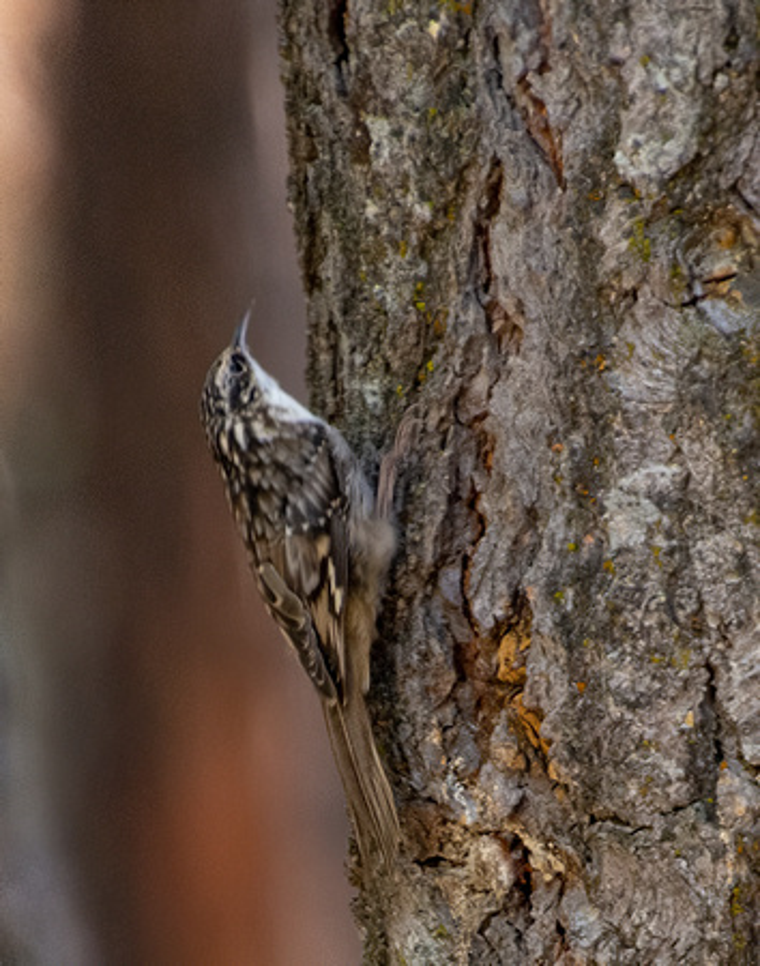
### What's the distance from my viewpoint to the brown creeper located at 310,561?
35.2 centimetres.

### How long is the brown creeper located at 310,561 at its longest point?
Roughly 12.5 centimetres.

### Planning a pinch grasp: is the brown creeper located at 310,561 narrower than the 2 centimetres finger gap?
no

